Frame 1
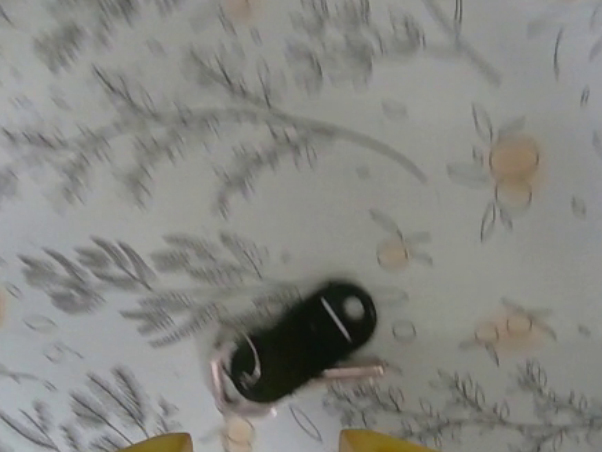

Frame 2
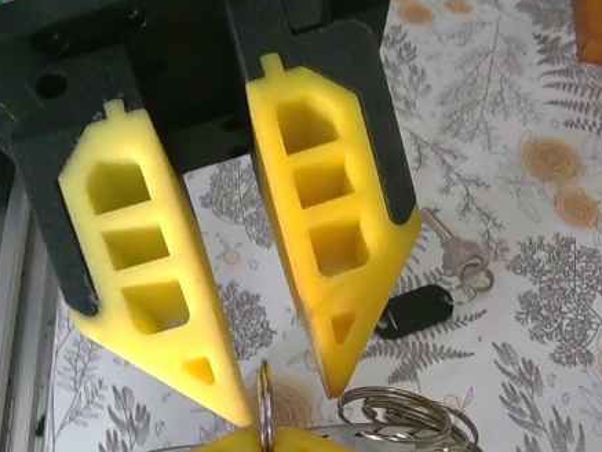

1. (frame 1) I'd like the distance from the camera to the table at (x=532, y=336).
approx. 0.156 m
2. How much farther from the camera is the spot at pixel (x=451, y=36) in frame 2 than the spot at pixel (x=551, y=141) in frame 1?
0.294 m
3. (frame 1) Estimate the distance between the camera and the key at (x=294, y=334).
approx. 0.160 m
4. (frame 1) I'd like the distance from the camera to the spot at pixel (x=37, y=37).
approx. 0.176 m
